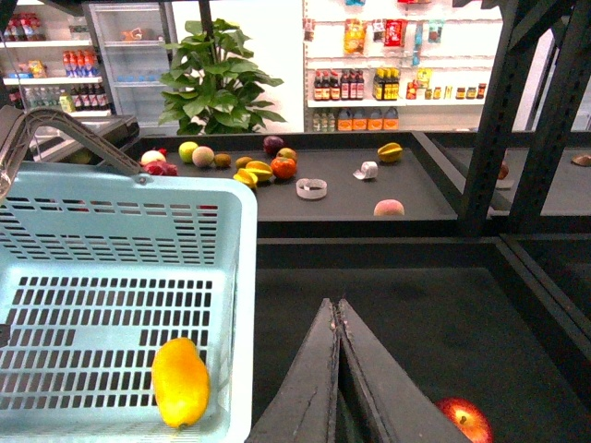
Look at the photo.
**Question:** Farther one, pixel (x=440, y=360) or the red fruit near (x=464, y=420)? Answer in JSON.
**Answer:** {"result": "pixel (x=440, y=360)"}

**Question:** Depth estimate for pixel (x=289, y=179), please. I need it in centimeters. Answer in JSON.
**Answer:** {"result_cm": 123.1}

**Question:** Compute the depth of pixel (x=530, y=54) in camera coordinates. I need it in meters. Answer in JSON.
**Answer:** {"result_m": 0.627}

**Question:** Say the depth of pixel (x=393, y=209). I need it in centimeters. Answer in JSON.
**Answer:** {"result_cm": 96.2}

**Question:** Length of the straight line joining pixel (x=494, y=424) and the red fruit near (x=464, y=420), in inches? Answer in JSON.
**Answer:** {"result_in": 3.9}

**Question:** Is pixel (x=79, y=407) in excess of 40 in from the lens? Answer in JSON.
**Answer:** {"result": false}

